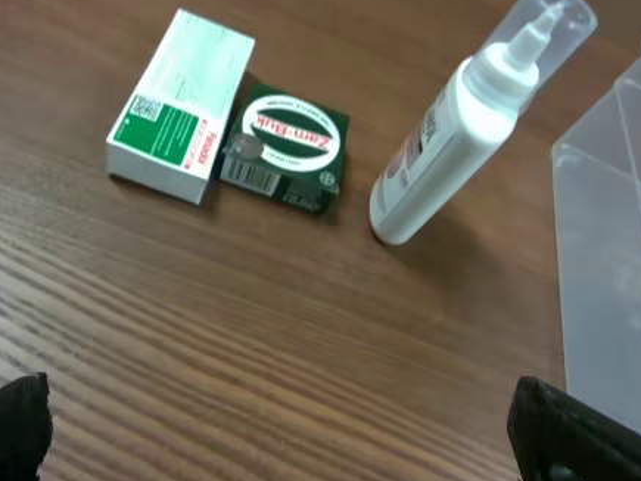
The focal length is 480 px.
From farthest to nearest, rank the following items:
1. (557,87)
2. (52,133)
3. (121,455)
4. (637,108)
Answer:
(557,87) → (637,108) → (52,133) → (121,455)

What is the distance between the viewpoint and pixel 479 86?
20.6 centimetres

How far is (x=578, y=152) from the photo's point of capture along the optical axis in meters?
0.344

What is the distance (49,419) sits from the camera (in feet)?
0.305

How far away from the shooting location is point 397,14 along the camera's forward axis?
0.425 metres

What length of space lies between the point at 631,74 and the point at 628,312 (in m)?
0.159

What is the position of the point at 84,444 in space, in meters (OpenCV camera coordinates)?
(-0.089, 0.077, 0.174)

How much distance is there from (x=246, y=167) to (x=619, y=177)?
0.721ft

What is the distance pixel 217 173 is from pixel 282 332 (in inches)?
3.66

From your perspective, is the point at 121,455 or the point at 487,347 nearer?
the point at 121,455

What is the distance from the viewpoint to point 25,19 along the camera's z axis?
0.268 meters

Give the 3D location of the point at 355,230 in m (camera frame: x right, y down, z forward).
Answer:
(0.019, -0.006, 0.277)

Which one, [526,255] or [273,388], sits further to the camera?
[526,255]

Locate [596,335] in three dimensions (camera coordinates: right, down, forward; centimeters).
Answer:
(15.0, 5.2, 27.3)

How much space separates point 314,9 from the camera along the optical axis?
1.258 feet

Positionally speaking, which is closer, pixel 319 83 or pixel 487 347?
pixel 487 347

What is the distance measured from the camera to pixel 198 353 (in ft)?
0.681

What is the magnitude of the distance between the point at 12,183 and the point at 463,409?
0.244 meters

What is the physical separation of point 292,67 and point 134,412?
247 mm

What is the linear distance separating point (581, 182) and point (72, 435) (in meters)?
0.330

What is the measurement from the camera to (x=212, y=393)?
0.660ft

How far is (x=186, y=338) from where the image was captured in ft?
0.686

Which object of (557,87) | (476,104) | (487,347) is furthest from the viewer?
(557,87)
